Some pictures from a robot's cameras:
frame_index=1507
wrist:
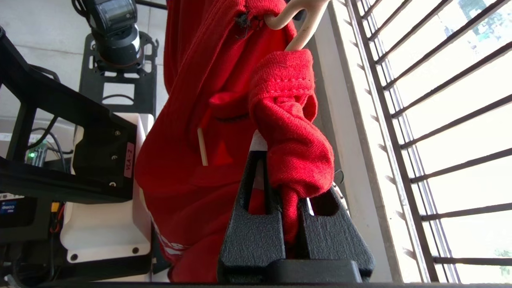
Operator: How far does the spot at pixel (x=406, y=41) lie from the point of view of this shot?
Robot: About 100.7 cm.
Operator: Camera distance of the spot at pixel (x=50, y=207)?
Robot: About 51.2 cm.
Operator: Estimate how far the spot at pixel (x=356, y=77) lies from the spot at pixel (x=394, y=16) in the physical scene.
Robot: About 28.6 cm.
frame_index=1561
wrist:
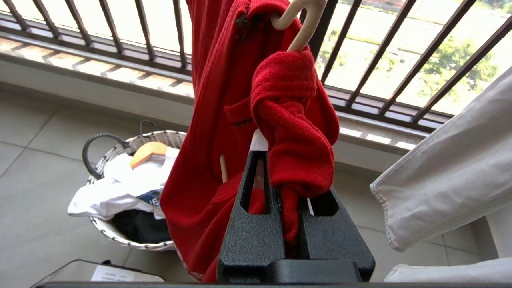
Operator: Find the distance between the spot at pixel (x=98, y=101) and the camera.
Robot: About 109.0 cm.
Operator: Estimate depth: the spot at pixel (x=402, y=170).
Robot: About 52.6 cm.
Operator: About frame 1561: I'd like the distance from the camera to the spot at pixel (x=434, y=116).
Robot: About 93.1 cm.
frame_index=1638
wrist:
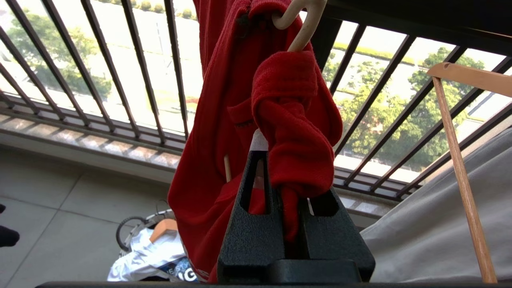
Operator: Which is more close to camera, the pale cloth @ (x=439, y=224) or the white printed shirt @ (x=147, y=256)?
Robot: The pale cloth.
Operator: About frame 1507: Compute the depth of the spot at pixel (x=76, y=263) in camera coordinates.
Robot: About 52.8 cm.
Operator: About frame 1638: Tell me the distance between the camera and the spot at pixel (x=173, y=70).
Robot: About 88.0 cm.
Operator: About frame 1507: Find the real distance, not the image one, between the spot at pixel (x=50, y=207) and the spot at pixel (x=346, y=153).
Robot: About 98.8 cm.
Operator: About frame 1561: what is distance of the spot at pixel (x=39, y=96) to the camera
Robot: About 116.0 cm.
